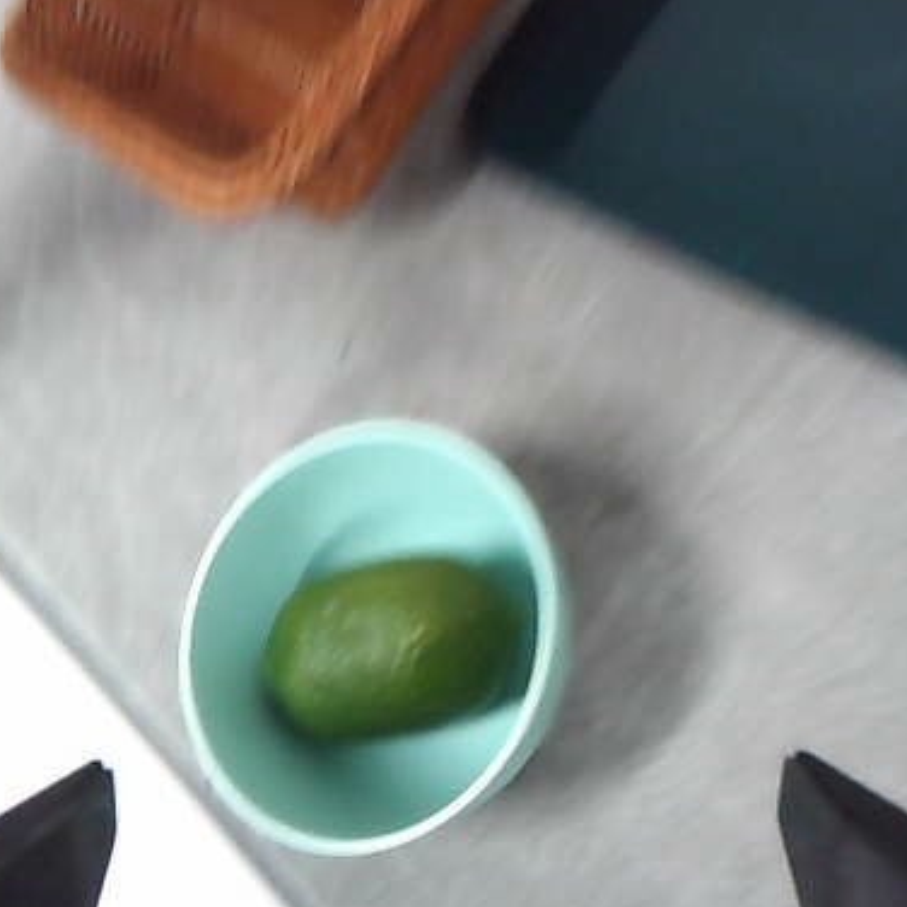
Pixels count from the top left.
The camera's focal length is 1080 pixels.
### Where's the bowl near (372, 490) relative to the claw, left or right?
Left

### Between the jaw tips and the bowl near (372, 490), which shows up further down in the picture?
The jaw tips

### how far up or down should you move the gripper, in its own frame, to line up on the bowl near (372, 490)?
Down 0.040 metres

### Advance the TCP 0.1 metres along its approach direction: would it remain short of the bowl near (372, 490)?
Yes

